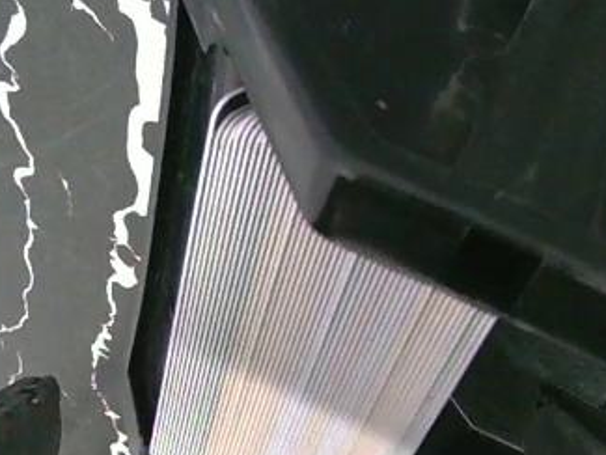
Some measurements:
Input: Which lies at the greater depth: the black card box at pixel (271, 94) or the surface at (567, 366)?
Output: The surface at (567, 366)
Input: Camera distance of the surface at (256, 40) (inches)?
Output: Around 3.7 in
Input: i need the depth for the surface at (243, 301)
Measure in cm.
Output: Around 11.7 cm
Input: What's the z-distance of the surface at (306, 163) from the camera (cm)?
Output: Around 8.2 cm
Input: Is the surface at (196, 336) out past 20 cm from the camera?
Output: Nope
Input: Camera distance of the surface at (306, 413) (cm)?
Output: Around 12.7 cm
